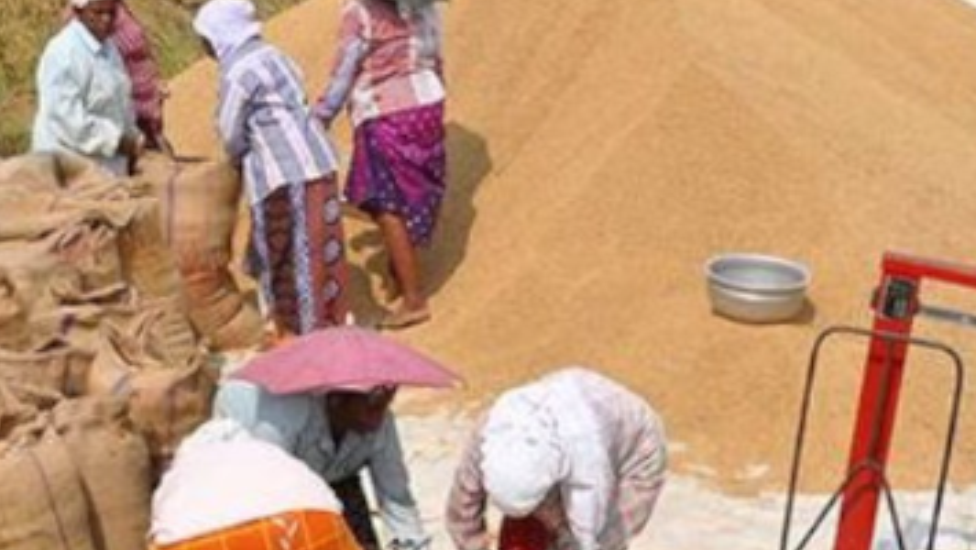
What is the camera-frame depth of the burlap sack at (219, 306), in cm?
669.9
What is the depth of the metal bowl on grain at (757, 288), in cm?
612.9
